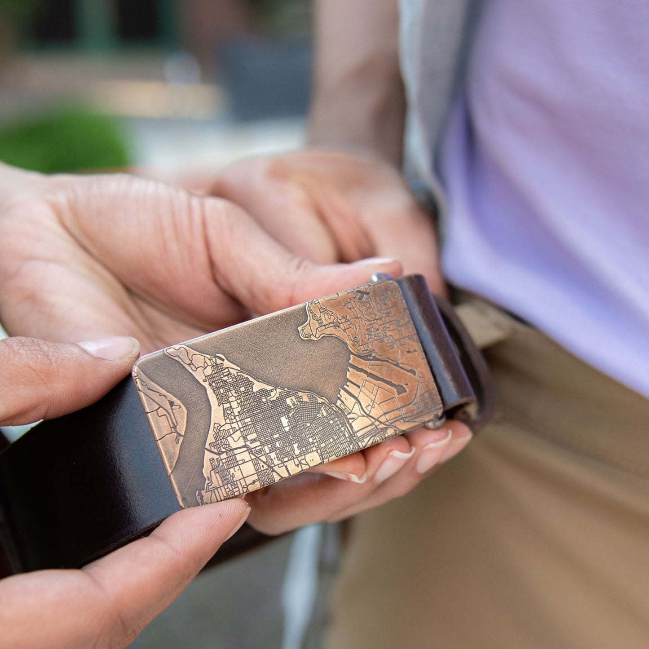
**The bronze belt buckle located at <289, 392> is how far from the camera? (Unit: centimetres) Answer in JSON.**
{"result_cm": 21.7}

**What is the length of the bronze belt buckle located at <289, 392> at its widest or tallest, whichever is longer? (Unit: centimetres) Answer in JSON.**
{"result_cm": 7.3}

